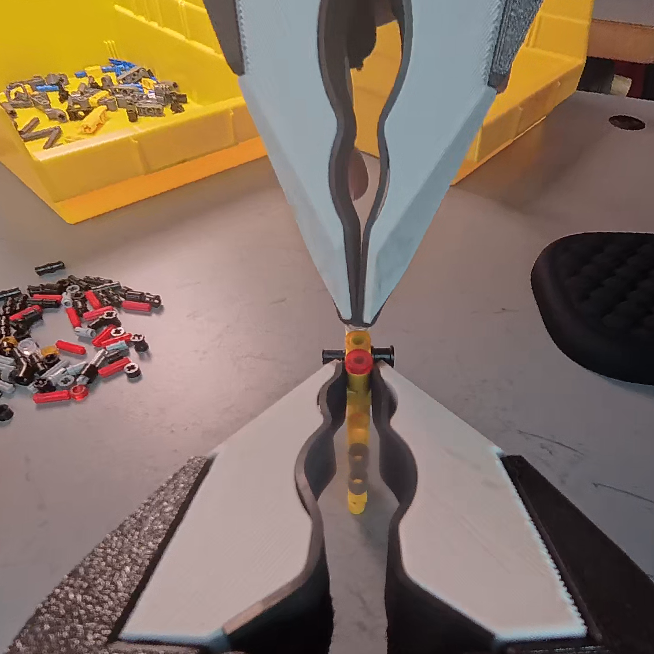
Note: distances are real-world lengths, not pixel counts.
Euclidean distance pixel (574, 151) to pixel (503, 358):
30 cm
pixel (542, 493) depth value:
8 cm
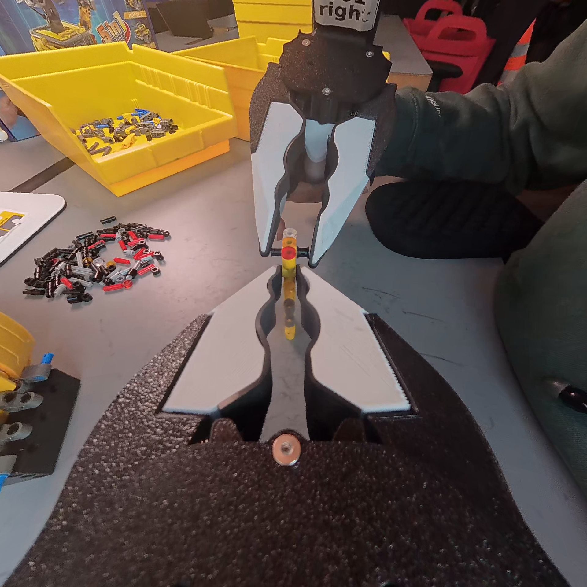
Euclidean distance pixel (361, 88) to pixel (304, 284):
14 cm
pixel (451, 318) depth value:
21 cm
